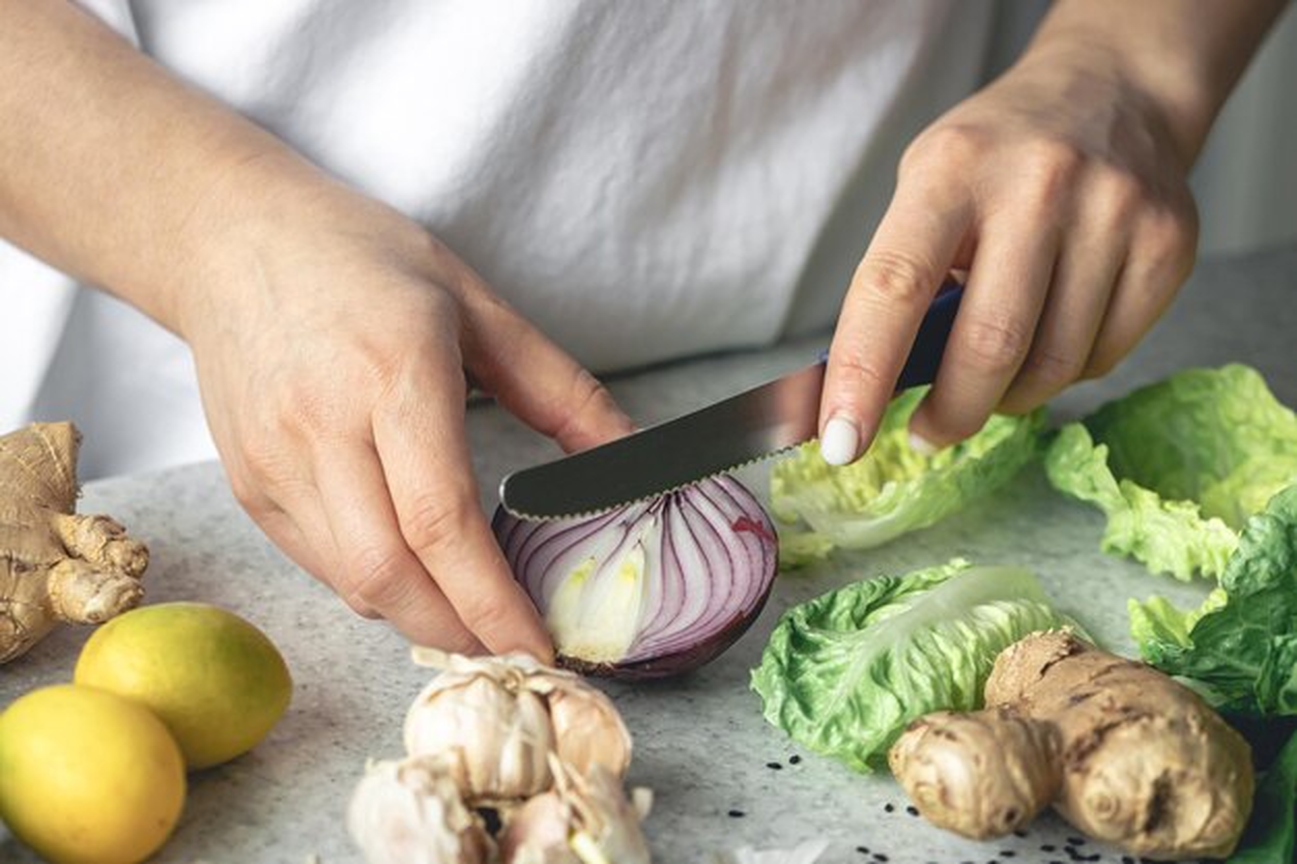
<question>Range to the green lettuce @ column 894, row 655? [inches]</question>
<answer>I'd say 27.7in.</answer>
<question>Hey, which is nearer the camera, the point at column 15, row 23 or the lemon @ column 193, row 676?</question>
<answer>The lemon @ column 193, row 676 sits closer.</answer>
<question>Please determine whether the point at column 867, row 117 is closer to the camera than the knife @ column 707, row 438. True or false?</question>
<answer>False.</answer>
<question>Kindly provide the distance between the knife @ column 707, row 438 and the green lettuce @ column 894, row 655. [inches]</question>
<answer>My estimate is 3.1in.</answer>
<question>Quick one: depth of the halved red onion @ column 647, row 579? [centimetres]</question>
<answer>Around 70.9cm.</answer>
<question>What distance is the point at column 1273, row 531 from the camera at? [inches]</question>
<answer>Its depth is about 27.3in.</answer>
